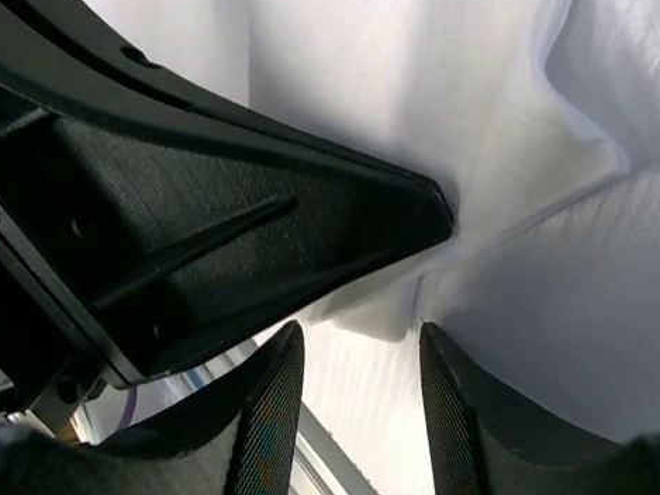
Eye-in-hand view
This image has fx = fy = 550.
Input: Quick one: the point at column 507, row 364 nearer the lens than the point at column 614, row 377?
(A) No (B) Yes
Output: A
Input: Check if the point at column 648, row 204 is closer to camera than the point at column 418, row 270.
(A) Yes (B) No
Output: A
Input: I want to know how far the point at column 239, row 468 is from the camera.
(A) 44 mm (B) 138 mm (C) 78 mm (D) 243 mm
Output: C
Input: Give me the range from the camera to the point at column 344, row 411.
(A) 384 mm (B) 200 mm
Output: B
Input: Is the point at column 480, row 177 less than 170 mm from the camera?
(A) Yes (B) No
Output: A
Input: how far the point at column 418, row 270 from the point at column 239, row 468
(A) 81 mm (B) 374 mm (C) 804 mm (D) 174 mm
Output: A
